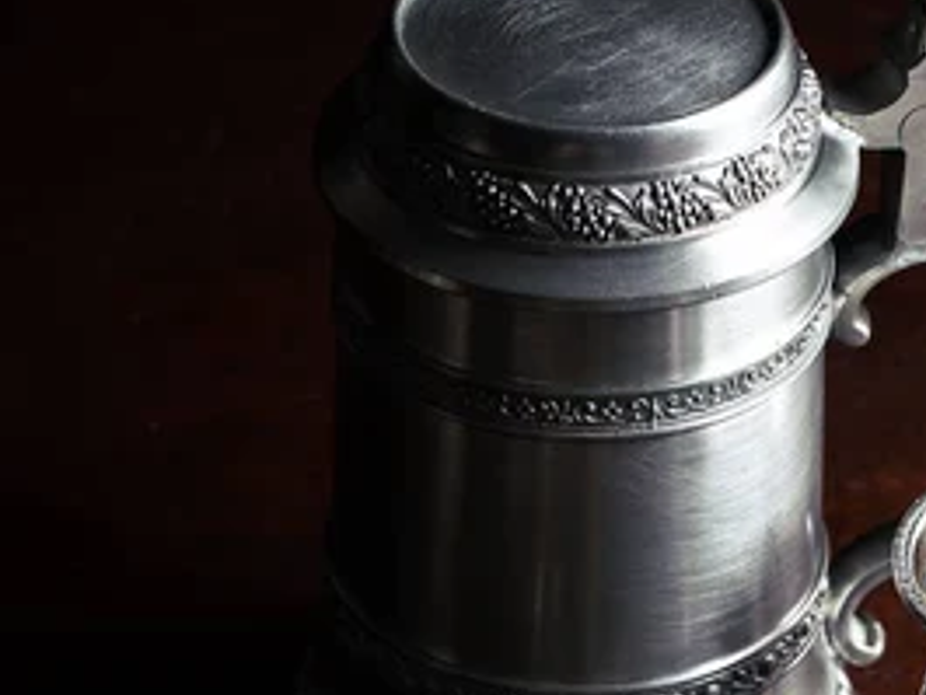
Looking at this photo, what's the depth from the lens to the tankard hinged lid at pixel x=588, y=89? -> Looks like 39.3 inches.
